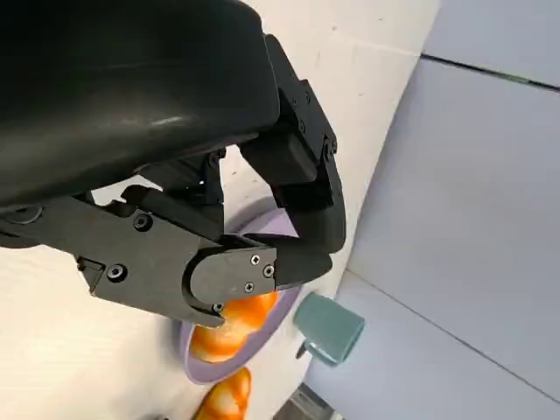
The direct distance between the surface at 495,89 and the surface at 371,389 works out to 62.7 cm.
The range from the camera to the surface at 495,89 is 44.9 cm.
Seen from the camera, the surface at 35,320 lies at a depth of 18.2 cm.
